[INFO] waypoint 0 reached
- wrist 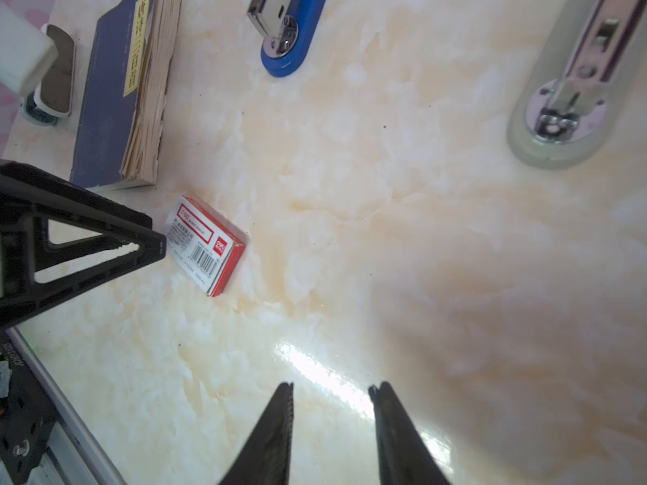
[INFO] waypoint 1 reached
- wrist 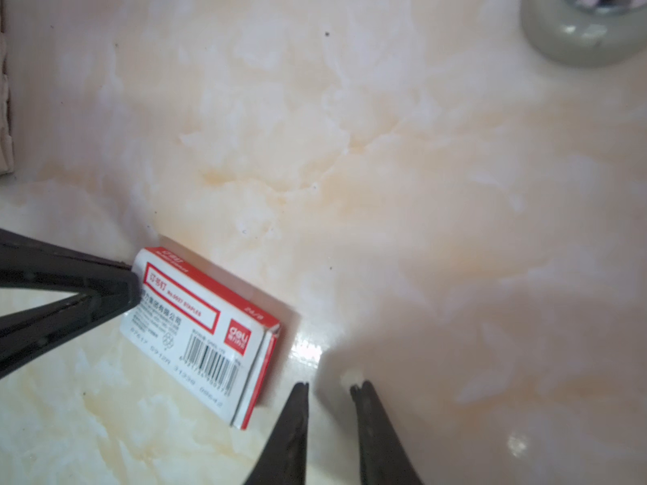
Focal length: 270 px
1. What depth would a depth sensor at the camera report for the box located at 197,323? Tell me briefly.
The box located at 197,323 appears at a camera distance of 0.107 m.
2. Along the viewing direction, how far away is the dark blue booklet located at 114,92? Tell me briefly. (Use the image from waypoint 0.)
Looking through the camera, the dark blue booklet located at 114,92 is about 0.269 m away.
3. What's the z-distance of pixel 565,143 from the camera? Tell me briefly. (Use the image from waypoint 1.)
Along the camera's viewing axis, pixel 565,143 is 0.074 m out.
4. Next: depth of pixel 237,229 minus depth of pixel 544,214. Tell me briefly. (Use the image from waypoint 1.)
How much farther pixel 237,229 is than pixel 544,214 from the camera: 0.036 m.
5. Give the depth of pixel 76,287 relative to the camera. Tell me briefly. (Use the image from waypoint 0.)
Along the camera's viewing axis, pixel 76,287 is 0.152 m out.
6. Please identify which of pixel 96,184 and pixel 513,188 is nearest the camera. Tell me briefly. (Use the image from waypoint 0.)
Between pixel 96,184 and pixel 513,188, the one that comes first in depth is pixel 513,188.
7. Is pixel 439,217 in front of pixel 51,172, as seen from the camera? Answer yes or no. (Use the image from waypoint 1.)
Yes.
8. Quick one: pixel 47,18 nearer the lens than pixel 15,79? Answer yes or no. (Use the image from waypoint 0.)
No.
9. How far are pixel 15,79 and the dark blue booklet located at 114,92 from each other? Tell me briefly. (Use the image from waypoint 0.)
From pixel 15,79 to the dark blue booklet located at 114,92 it is 0.143 m.
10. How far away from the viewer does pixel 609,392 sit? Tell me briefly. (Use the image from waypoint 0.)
The camera sees pixel 609,392 at a depth of 0.104 m.
